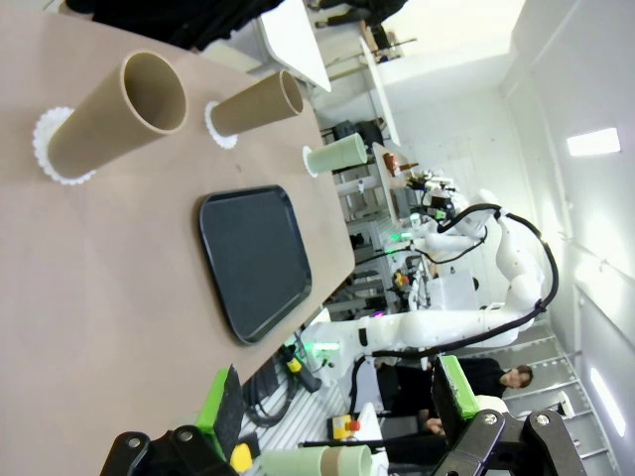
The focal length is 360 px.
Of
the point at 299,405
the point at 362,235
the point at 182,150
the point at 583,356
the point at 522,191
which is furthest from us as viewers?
the point at 522,191

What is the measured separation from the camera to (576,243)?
3.242 meters

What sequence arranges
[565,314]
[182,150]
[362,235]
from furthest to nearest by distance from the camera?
1. [565,314]
2. [362,235]
3. [182,150]

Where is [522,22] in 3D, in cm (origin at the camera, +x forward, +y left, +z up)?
(297.4, -225.3, 243.3)

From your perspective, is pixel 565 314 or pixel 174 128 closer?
pixel 174 128

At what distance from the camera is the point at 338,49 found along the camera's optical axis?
3.418 meters

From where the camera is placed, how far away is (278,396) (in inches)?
35.16

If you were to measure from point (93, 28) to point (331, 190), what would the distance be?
0.884 m

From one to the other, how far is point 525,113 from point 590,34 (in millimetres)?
2126

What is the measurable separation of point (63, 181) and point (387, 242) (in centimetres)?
229.7

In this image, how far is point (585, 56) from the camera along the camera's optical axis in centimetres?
205.5

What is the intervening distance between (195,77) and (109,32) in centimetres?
20.9

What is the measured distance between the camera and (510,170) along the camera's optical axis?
15.325 ft

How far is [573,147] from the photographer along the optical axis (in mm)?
2768

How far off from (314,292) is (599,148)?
111.18 inches

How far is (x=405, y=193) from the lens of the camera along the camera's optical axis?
97.21 inches

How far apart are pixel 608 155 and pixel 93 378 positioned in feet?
11.045

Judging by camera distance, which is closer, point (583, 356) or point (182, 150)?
point (182, 150)

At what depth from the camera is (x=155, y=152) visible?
48.0cm

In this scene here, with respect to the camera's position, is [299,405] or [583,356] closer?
[299,405]

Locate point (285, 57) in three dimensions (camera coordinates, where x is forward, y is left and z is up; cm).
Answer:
(108.0, 10.4, 61.5)

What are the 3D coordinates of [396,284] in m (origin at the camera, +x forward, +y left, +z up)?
(2.454, -0.549, -0.278)

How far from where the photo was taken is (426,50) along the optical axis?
3636 mm
